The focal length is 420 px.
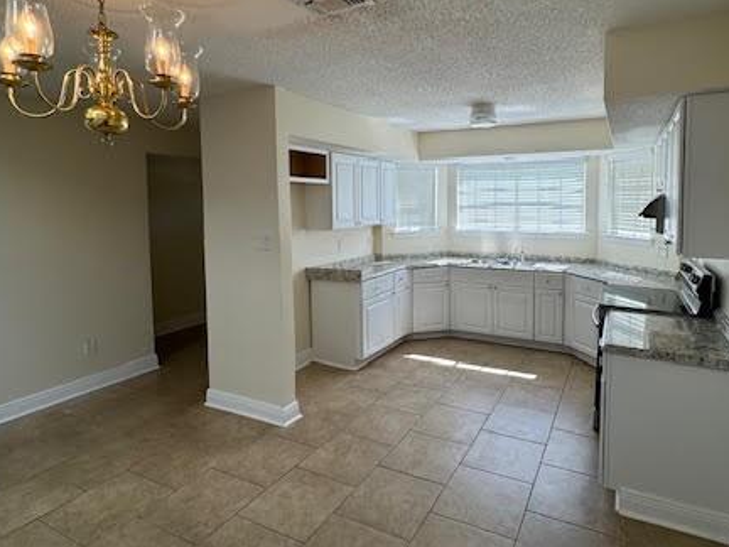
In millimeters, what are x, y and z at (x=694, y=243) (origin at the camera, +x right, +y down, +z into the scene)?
(1551, -140, 1794)

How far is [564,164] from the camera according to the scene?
15.4ft

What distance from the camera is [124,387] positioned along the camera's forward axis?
422 centimetres

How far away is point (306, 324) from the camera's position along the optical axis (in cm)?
445

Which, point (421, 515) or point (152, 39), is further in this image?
point (421, 515)

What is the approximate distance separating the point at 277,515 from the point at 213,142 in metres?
2.56

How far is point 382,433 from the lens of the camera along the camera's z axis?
124 inches

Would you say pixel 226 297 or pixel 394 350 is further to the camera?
pixel 394 350

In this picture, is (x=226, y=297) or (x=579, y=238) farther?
(x=579, y=238)

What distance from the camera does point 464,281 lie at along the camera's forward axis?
15.9 feet

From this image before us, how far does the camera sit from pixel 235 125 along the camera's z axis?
321 cm

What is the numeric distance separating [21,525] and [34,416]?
1.49m

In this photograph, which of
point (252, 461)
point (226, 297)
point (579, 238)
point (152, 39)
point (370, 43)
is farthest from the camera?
point (579, 238)

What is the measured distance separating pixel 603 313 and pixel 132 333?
166 inches

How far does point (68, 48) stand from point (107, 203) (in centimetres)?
201

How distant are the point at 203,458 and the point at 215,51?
8.19ft

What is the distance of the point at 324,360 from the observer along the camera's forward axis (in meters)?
4.47

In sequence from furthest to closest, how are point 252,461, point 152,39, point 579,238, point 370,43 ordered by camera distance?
1. point 579,238
2. point 252,461
3. point 370,43
4. point 152,39

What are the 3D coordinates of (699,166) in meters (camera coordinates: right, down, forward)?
(1.58, -0.50, 1.76)

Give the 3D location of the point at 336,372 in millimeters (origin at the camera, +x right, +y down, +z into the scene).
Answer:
(-223, 916, 4268)

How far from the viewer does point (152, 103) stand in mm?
3633

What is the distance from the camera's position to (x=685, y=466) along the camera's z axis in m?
2.03

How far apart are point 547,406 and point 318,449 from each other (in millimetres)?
1794
